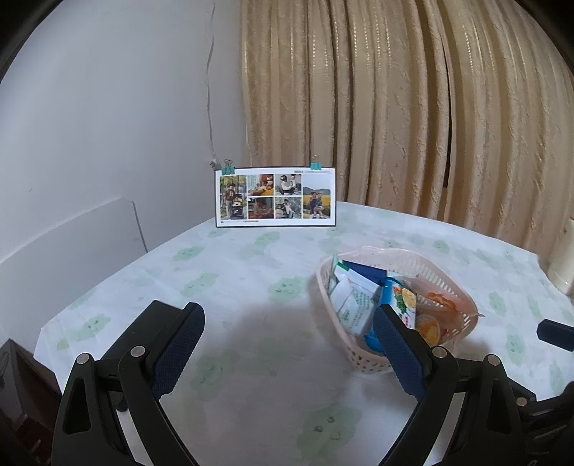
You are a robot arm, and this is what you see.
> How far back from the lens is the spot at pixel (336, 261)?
25.0 centimeters.
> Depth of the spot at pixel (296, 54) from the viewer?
76.5 centimeters.
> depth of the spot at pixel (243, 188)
50.7 centimeters.
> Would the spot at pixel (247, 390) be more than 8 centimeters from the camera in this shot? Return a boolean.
True
